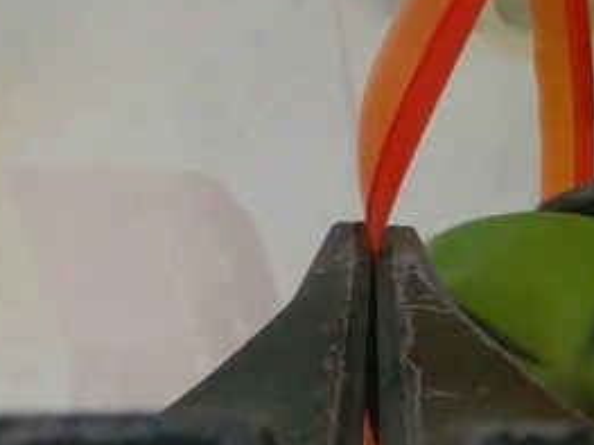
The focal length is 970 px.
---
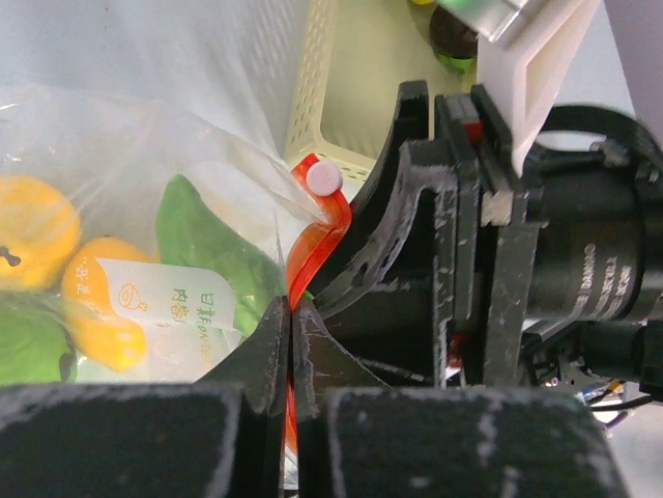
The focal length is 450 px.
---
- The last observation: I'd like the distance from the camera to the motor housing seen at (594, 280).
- 14.0 centimeters
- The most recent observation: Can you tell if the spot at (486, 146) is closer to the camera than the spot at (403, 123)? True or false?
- true
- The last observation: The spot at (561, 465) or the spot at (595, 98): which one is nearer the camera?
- the spot at (561, 465)
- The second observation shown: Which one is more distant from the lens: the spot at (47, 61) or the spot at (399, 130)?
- the spot at (47, 61)
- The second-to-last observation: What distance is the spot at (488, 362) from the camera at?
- 9.2 centimeters
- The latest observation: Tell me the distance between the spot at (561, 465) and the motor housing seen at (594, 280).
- 12.5 centimeters
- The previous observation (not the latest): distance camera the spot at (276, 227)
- 36.5 centimeters
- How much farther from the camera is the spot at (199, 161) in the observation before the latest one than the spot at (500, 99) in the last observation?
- 22.3 centimeters
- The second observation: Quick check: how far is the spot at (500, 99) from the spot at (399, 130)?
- 4.4 centimeters
